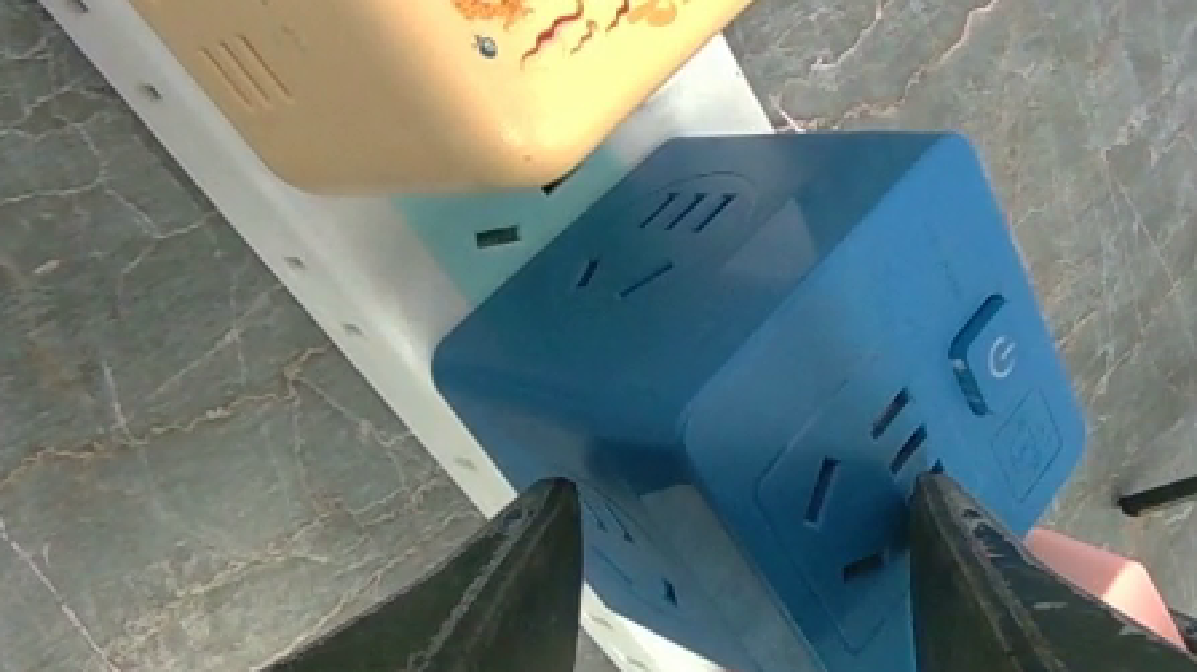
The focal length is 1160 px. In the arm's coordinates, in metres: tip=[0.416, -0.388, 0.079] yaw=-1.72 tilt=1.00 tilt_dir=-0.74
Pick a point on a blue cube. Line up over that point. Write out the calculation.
Blue cube: pixel (761, 346)
Where the gripper would land: (736, 506)
Gap right in the image ≈ -0.010 m (measured parallel to the ground, though from here the point appears right of the landing spot)
Gap up in the image ≈ 0.023 m
Image right, in the arm's axes = (cos(yaw), sin(yaw)) = (cos(-1.72), sin(-1.72)) = (-0.149, -0.989)
Image up, in the arm's axes = (-sin(yaw), cos(yaw)) = (0.989, -0.149)
Move = gap right * image right + gap up * image up = -0.010 * (-0.149, -0.989) + 0.023 * (0.989, -0.149) = (0.024, 0.006) m
New position = tip + move = (0.416, -0.388) + (0.024, 0.006) = (0.440, -0.382) m
Length of the move = sqrt(0.024^2 + 0.006^2) = 0.025 m
Lined up before the move (within 0.02 m)? 0.025 >= 0.02, so no
